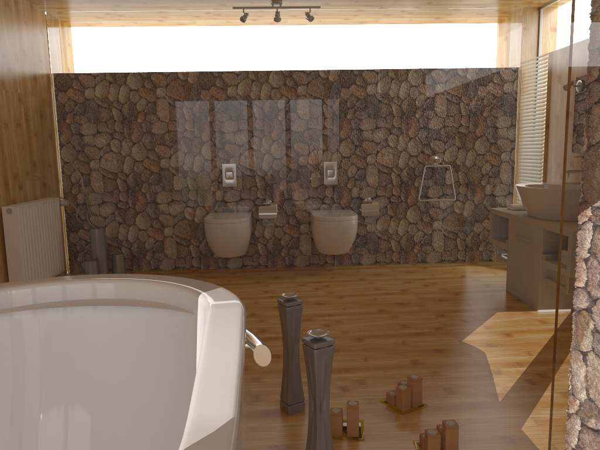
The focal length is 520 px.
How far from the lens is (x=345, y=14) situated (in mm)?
4363

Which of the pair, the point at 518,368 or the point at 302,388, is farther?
the point at 518,368

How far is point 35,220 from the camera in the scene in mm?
3738

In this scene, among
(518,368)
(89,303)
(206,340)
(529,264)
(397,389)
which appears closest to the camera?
(206,340)

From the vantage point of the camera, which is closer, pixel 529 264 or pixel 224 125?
pixel 529 264

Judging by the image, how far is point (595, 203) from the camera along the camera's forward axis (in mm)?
1421

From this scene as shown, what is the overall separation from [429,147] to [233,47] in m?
1.88

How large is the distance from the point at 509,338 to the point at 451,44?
8.83ft

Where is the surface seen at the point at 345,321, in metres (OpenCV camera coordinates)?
(0.28, 0.59, 3.16)

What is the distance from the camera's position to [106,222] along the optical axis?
4.53 metres

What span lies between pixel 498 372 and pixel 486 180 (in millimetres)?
2561

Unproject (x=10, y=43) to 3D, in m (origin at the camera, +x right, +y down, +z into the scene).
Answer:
(-2.06, -1.29, 3.69)

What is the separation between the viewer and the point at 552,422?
1.68 meters

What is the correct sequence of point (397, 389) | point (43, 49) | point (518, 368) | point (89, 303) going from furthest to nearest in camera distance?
point (43, 49) → point (518, 368) → point (397, 389) → point (89, 303)

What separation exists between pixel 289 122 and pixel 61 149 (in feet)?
6.40

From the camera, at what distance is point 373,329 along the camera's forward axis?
9.93ft

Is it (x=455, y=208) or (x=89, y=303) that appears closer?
(x=89, y=303)

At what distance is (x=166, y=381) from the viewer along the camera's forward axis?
1.39 m

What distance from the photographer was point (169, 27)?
4.32m

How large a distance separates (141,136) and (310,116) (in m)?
1.46

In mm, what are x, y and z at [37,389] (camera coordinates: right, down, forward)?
(-710, 447, 1408)

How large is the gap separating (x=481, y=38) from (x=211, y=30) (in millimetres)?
2287

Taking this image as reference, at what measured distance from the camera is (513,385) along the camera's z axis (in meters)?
2.28
